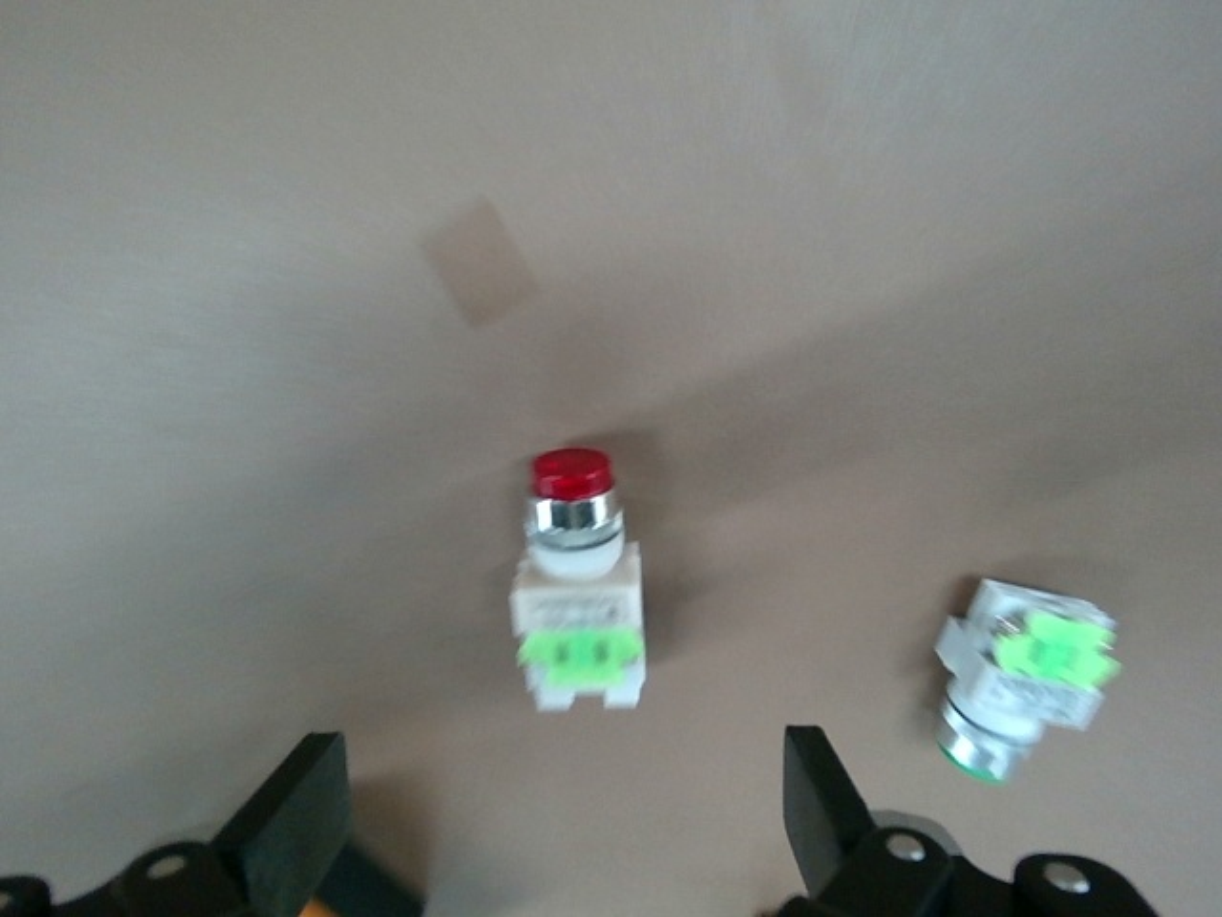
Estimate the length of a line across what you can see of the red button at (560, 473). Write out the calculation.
Physical size ≈ 2.2 cm
Edges: (533, 473), (610, 473)
Apparent size = 610 − 533 = 77 px
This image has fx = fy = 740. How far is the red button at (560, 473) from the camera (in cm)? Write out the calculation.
Distance from the camera = focal length × physical size ÷ apparent size = 740 × 2.2 ÷ 77 = 21.1 cm
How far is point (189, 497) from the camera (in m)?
0.236
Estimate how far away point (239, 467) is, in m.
0.232
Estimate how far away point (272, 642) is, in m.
0.255
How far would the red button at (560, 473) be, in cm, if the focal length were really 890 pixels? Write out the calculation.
Distance from the camera = focal length × physical size ÷ apparent size = 890 × 2.2 ÷ 77 = 25.4 cm
